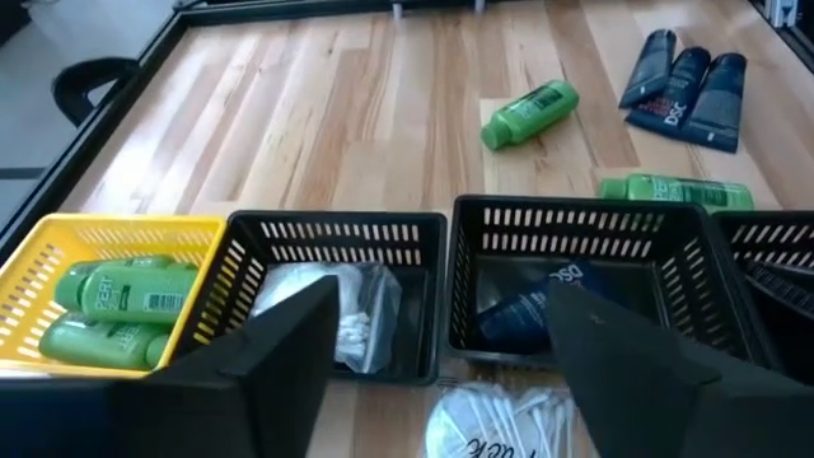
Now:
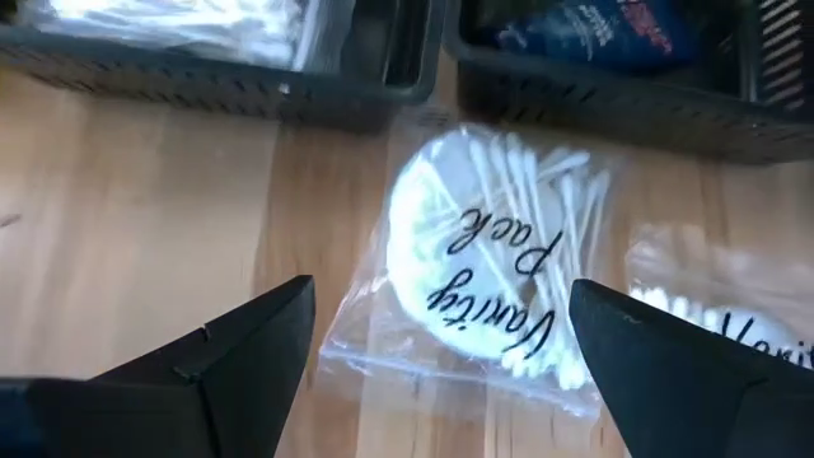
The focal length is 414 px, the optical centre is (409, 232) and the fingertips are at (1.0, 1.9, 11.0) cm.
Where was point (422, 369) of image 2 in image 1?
out of view
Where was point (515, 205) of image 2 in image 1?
[502, 434]
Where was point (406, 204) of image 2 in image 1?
[434, 439]
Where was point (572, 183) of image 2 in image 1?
[540, 413]
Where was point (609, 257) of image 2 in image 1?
out of view
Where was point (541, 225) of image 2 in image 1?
[521, 446]
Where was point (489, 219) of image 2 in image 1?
[485, 445]
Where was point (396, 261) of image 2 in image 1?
out of view
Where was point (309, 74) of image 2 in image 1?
[371, 373]
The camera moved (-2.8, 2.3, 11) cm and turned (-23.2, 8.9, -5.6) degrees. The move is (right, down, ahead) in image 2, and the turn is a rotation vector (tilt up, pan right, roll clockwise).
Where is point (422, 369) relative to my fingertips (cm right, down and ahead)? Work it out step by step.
Match in image 1: out of view, so can't triangulate
Depth ≈ 14.0 cm
Right of the camera = (x − centre x) × depth ÷ focal length = (422 − 409) × 14.0 ÷ 414 = 0.4 cm
Down from the camera = (y − centre y) × depth ÷ focal length = (369 − 232) × 14.0 ÷ 414 = 4.6 cm
Offset = (right, down, depth) − fingertips = (0.4, 4.6, 14.0) − (1.0, 1.9, 11.0) = (-0.6, 2.7, 3.0) cm
If I closed now, would that point be between the fingertips? no
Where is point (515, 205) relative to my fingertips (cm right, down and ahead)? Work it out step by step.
Match in image 1: (502, 434)
Lens distortion: small
With the camera's turn undone = (502, 434) rotated by (23.2, -8.9, 5.6) degrees = (420, 254)
Disparity in x = 420 − 515 = -95 px
Pixels from centre = 420 − 409 = 11 px
Depth = (focal length × move right − pixels from centre × move ahead) ÷ disparity = (414 × (-2.8) − 11 × 11) ÷ (-95) = (-1159.2 − 121) ÷ (-95) = -1280.2 ÷ (-95) = 13.5 cm
Right of the camera = (x − centre x) × depth ÷ focal length = (515 − 409) × 13.5 ÷ 414 = 3.5 cm
Down from the camera = (y − centre y) × depth ÷ focal length = (205 − 232) × 13.5 ÷ 414 = -0.9 cm
Offset = (right, down, depth) − fingertips = (3.5, -0.9, 13.5) − (1.0, 1.9, 11.0) = (2.5, -2.8, 2.5) cm
If I closed now, would that point be between the fingertips? no
